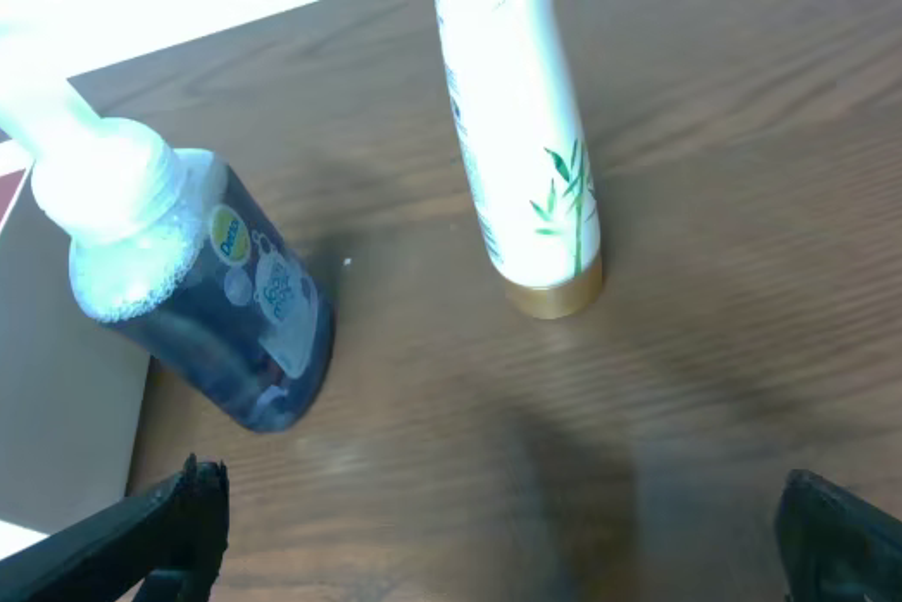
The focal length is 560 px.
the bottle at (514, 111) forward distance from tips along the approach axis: 11.0 cm
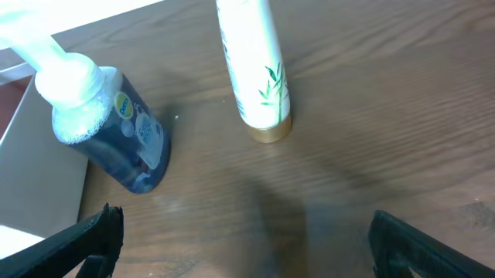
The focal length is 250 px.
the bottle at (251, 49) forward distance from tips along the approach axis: 11.0 cm
